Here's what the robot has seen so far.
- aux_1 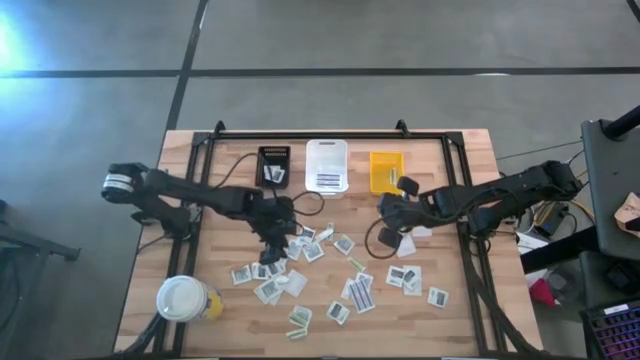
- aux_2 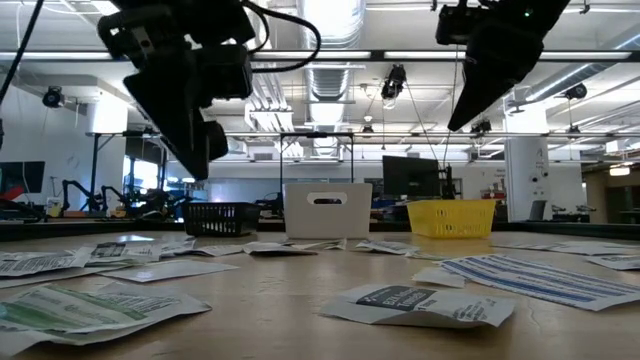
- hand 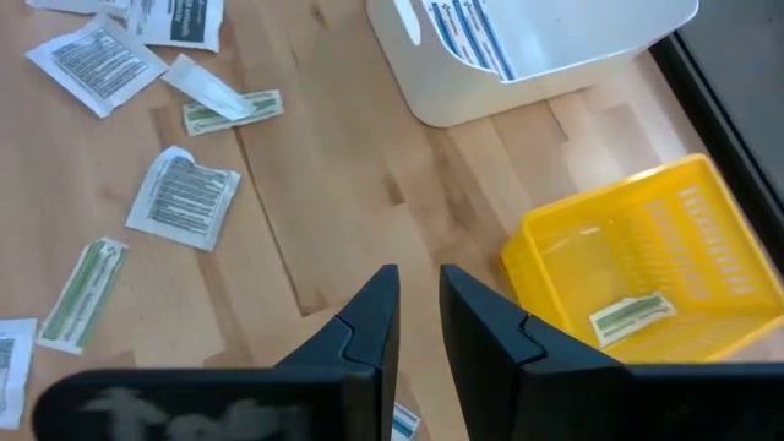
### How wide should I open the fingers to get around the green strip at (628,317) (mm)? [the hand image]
23 millimeters.

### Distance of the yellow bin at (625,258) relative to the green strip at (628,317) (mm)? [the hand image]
43 millimeters.

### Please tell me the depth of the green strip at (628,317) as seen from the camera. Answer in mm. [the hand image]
272 millimeters.

